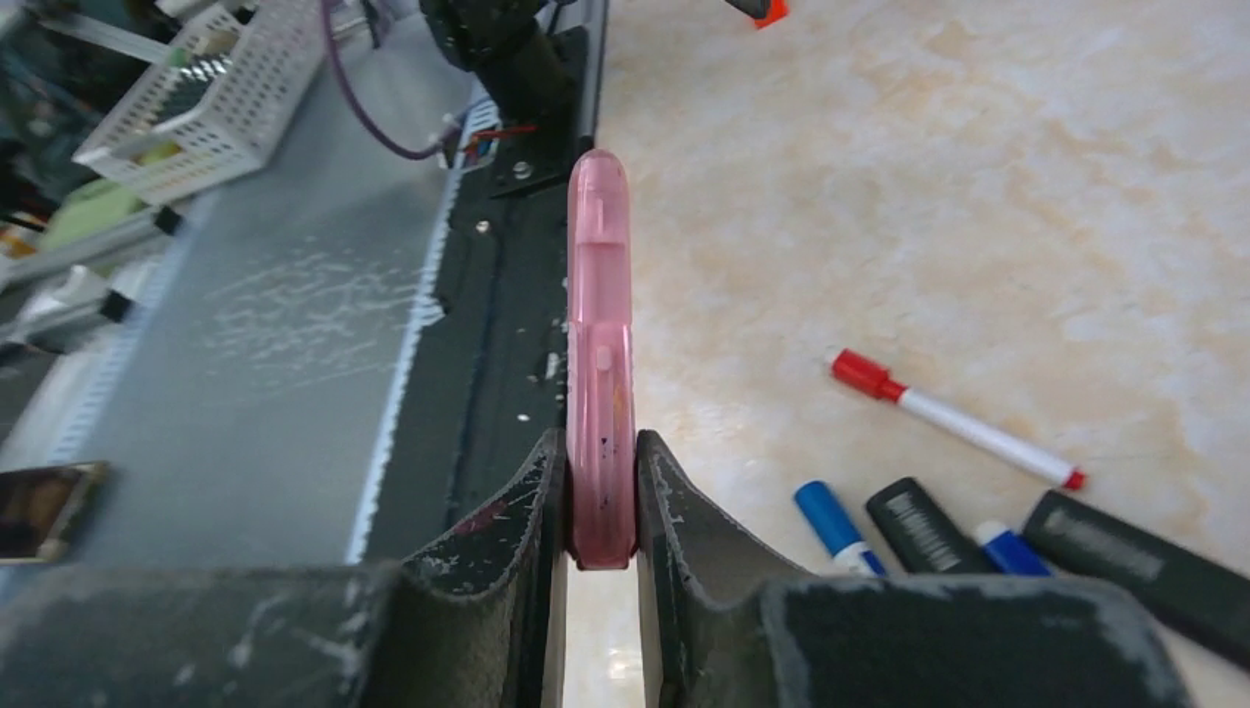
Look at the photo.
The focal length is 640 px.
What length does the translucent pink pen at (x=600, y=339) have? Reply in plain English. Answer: Roughly 0.082 m.
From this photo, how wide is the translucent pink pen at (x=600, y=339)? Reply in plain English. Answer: 0.012 m or so.
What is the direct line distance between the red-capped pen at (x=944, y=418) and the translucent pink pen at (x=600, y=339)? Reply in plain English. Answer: Somewhere around 0.200 m.
